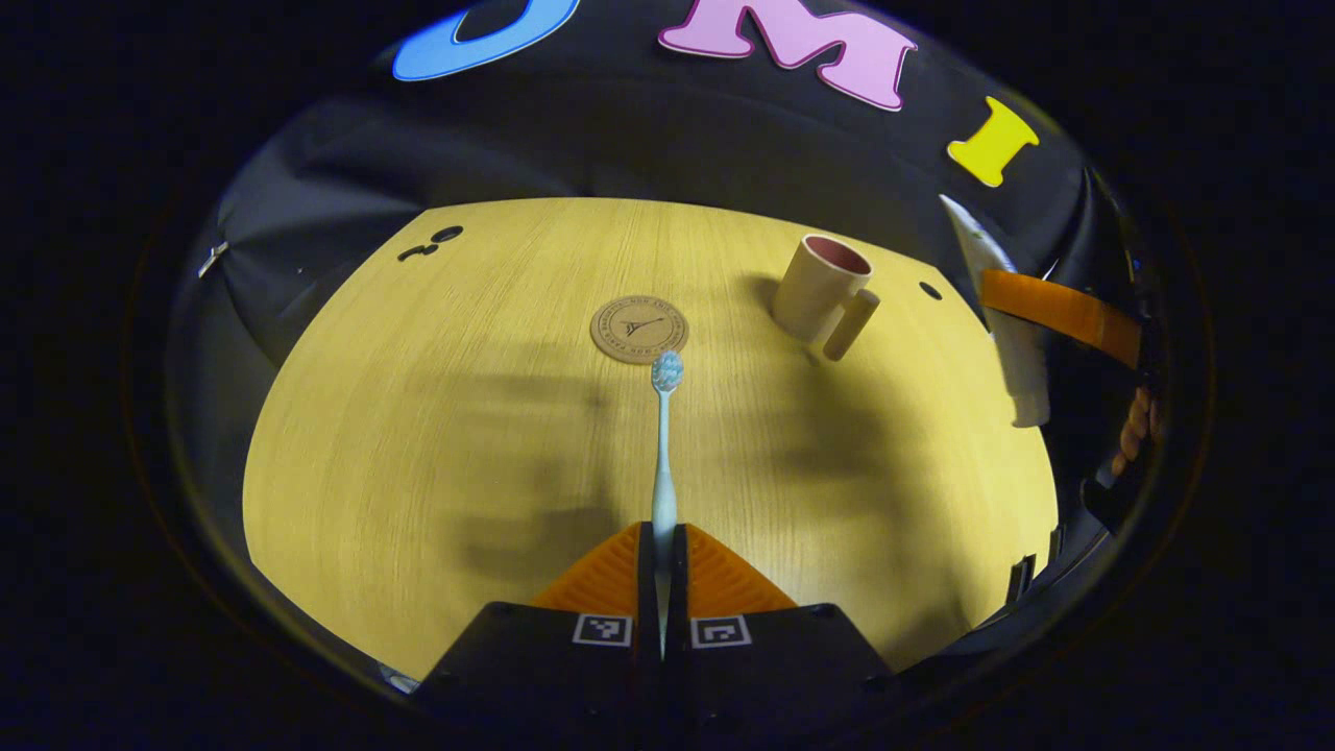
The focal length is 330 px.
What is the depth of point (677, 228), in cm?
43.4
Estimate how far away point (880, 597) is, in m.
0.170
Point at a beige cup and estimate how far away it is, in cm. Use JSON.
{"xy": [822, 300], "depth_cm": 28.1}
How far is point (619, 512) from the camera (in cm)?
20.4
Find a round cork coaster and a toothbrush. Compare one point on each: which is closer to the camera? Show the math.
Round cork coaster: pixel (637, 326), depth ≈ 30.7 cm
Toothbrush: pixel (664, 377), depth ≈ 17.3 cm
Comparison: 17.3 < 30.7
Answer: toothbrush
